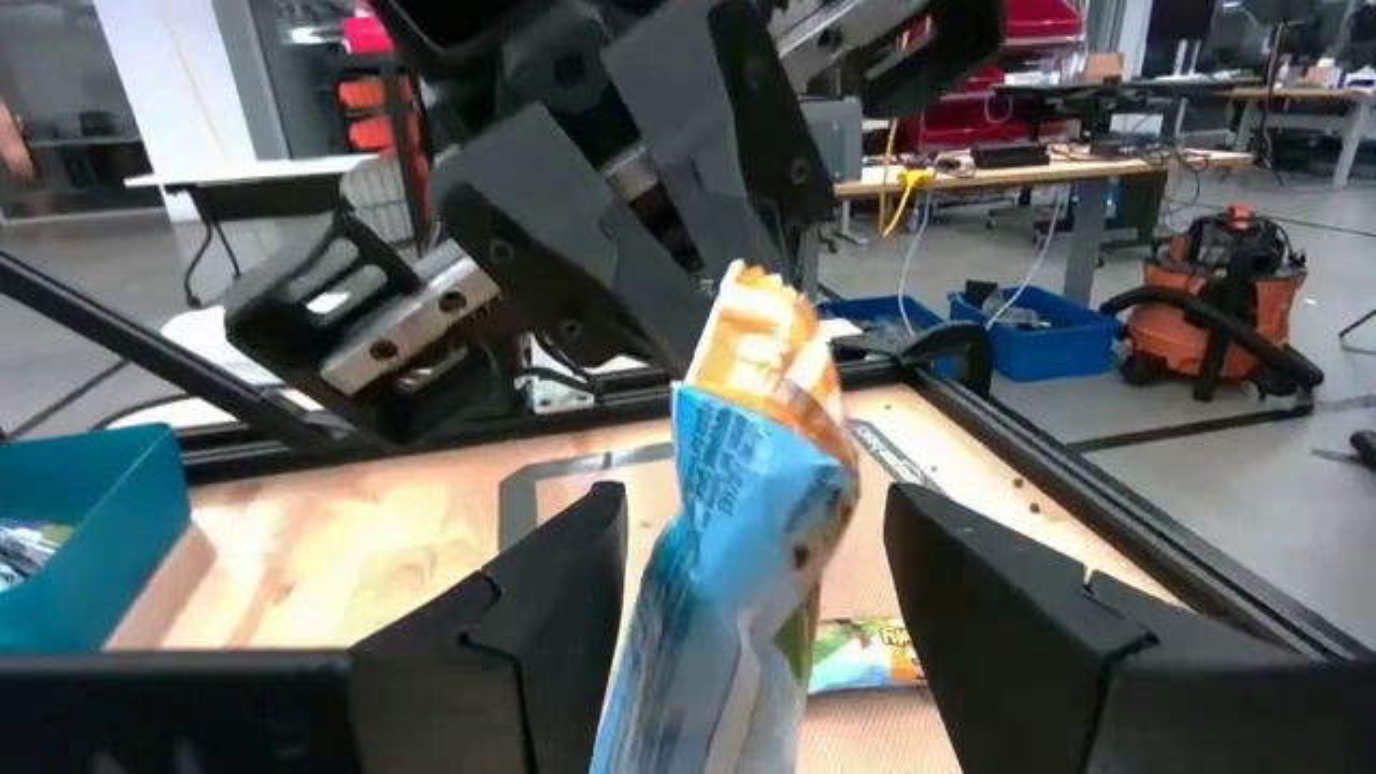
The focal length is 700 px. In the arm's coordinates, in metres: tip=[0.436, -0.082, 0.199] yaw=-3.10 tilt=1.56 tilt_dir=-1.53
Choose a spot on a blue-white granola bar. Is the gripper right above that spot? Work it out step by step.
Blue-white granola bar: at (740, 495)
Spot straight below the gripper: (759, 511)
Gap right in the picture ≈ -0.004 m
Gap up in the picture ≈ -0.023 m, after correcting for the viewing angle (in raw pixels, the point is above the landing spot)
Picture right, in the arm's axes = (cos(yaw), sin(yaw)) = (cos(-3.10), sin(-3.10)) = (-0.999, -0.042)
Picture up, in the arm's axes = (-sin(yaw), cos(yaw)) = (0.042, -0.999)
Move = gap right × picture right + gap up × picture up = -0.004 × (-0.999, -0.042) + (-0.023) × (0.042, -0.999) = (0.003, 0.023) m
Target = tip + move = (0.436, -0.082) + (0.003, 0.023) = (0.439, -0.059) m
Length of the move = √(0.003² + 0.023²) = 0.023 m
Lined up (within 0.02 m)? 0.023 ≥ 0.02, so no
